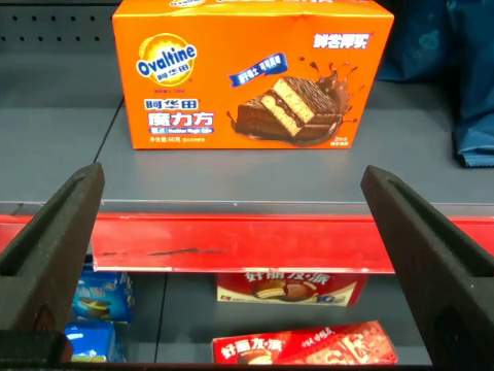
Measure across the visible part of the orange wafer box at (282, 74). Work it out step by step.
Real span: about 18.3 cm
Endpoints: (121, 74), (374, 74)
Apparent span = 374 - 121 = 253 px
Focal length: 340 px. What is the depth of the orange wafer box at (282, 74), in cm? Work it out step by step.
Depth = focal length * real span / apparent span = 340 * 18.3 / 253 = 24.6 cm
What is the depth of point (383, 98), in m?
0.35
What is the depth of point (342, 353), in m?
0.46
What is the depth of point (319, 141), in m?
0.28
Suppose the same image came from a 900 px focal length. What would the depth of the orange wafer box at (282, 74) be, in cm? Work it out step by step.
Depth = focal length * real span / apparent span = 900 * 18.3 / 253 = 65.1 cm
